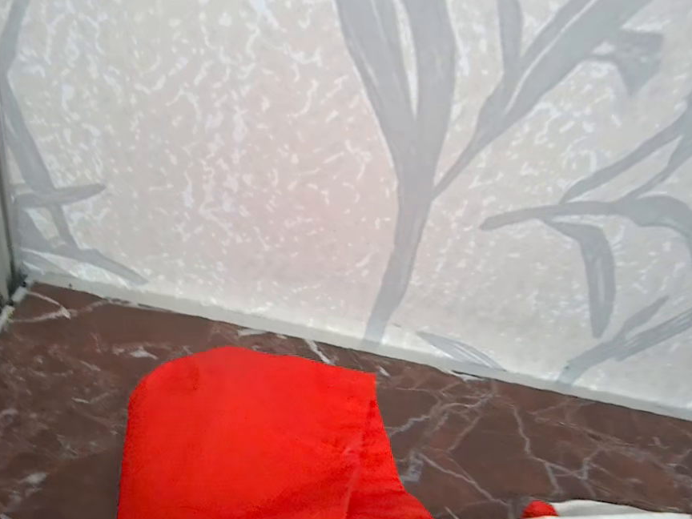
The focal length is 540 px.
Q: Is the spot at <669, 178> nearer than 30 inches to the camera or not?
A: Yes
Q: Is the spot at <169, 270> nearer than 9 inches to the camera or not?
A: No
Q: Is the spot at <98, 159> nearer than 23 inches to the camera or not?
A: Yes
Q: Is the spot at <333, 372> nearer than 30 inches to the camera or not?
A: Yes
Q: Is the spot at <107, 375> nearer than 10 inches to the camera or not?
A: No
Q: Is the spot at <15, 128> nearer than 38 inches to the camera or not?
A: Yes
Q: What depth does the camera see the spot at <82, 464> at? Answer in inches. Spell it out.
A: Fourteen inches
